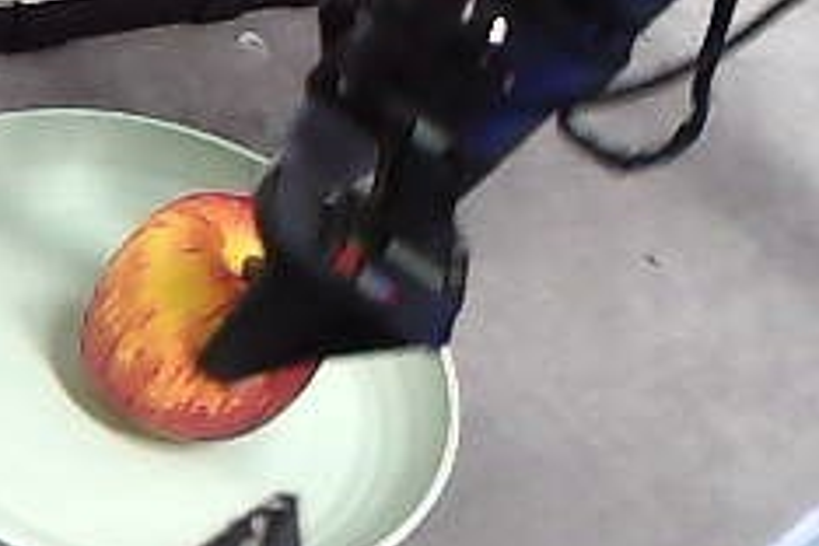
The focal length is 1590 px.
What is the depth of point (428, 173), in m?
0.413
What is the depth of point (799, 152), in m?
0.838
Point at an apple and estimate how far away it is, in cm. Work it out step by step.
Location: (180, 271)
Endpoints: (144, 222), (226, 435)
Size in pixels = √((226 − 144)² + (435 − 222)²) = 228 px
Physical size ≈ 6.6 cm
Distance from the camera = focal length × physical size ÷ size in pixels = 1590 × 6.6 ÷ 228 = 46.0 cm
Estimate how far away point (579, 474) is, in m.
0.581
